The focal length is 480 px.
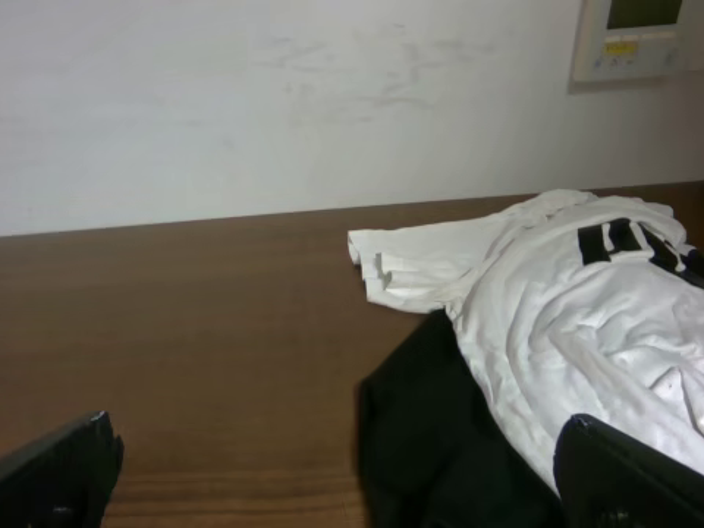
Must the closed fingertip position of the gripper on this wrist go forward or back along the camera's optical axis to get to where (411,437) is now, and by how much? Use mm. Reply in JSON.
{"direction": "forward", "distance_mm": 184}

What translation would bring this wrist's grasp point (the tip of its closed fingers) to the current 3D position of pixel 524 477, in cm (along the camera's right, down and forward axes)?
(9.4, 7.8, 15.8)

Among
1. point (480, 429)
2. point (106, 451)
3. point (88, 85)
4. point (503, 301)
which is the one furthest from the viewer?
point (88, 85)

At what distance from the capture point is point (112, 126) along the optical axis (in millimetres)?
548

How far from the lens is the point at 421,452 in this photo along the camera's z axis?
0.272 meters

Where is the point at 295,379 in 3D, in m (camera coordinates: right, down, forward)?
(-0.042, 0.085, 0.351)

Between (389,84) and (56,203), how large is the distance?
0.440 m

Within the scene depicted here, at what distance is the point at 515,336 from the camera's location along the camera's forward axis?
1.145 feet

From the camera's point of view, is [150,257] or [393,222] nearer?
[150,257]

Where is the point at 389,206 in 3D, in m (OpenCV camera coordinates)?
(0.049, -0.076, 0.628)

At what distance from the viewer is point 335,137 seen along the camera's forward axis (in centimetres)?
58.3

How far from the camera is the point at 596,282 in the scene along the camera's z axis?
39.3 cm

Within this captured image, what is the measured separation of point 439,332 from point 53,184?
0.504 meters

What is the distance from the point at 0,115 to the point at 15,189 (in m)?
0.092

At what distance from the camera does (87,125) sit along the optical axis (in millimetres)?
544

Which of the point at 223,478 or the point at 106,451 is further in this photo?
the point at 223,478

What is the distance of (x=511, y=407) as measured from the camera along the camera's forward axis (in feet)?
0.912

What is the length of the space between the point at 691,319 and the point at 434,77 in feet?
1.193

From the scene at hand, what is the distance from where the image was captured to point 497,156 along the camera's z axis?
24.32 inches

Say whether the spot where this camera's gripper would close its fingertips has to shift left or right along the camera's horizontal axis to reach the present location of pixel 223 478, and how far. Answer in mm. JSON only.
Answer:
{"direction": "left", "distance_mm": 73}

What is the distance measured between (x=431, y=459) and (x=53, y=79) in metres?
0.553

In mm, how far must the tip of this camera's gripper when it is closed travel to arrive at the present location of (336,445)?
218

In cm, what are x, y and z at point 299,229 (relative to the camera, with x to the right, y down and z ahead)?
(-6.3, -4.2, 57.6)

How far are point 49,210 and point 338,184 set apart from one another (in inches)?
14.60

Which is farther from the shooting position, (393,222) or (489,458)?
(393,222)

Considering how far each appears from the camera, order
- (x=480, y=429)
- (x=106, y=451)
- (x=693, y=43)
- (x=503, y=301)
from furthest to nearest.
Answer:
(x=693, y=43), (x=503, y=301), (x=480, y=429), (x=106, y=451)

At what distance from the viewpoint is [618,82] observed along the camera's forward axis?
587mm
